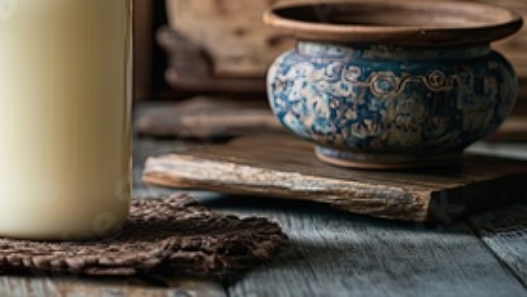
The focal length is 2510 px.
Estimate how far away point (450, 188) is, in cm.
154.4
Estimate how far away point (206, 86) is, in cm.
186.3
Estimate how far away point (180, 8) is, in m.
1.876
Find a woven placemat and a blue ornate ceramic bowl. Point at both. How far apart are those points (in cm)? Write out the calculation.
Woven placemat: at (121, 254), depth ≈ 142.1 cm
Blue ornate ceramic bowl: at (391, 78), depth ≈ 154.0 cm
Difference across the image ≈ 19.3 cm
Depth difference = 154.0 − 142.1 = 11.9 cm
Straight-line distance = √(difference across the image² + depth difference²) = √(19.3² + 11.9²) = 22.7 cm
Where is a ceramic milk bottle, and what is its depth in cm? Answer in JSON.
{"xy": [50, 50], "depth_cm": 143.0}
